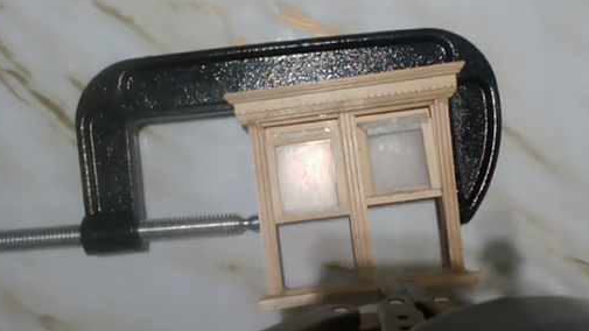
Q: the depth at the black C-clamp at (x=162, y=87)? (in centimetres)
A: 37.5 cm.
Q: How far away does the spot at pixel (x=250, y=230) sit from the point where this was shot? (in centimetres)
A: 37.2 cm.
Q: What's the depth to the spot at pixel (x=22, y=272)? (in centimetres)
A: 38.9 cm.
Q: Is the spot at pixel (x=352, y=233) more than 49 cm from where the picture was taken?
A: No.
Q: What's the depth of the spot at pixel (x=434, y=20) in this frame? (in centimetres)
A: 38.1 cm.
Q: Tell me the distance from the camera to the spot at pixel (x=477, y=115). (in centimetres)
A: 36.3 cm.
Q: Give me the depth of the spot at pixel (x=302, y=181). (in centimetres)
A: 36.5 cm.
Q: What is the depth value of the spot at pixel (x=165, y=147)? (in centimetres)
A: 38.7 cm.
